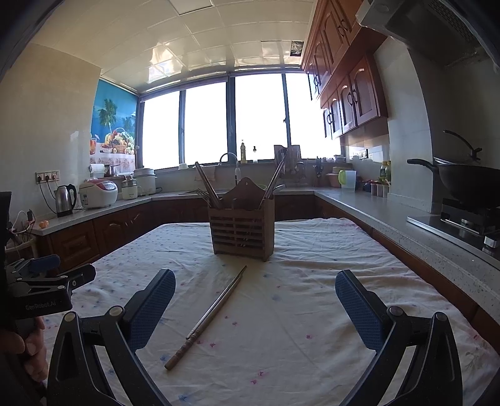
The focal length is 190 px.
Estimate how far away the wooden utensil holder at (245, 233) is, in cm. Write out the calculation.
Physical span ≈ 15.6 cm
Edges: (211, 237), (274, 228)
Span in pixels = √((274 − 211)² + (237 − 228)²) = 64 px
Distance = focal length × physical span ÷ span in pixels = 190 × 15.6 ÷ 64 = 46.3 cm
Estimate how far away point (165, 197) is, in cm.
156.2
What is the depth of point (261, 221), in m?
0.408
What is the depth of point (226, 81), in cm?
196.0
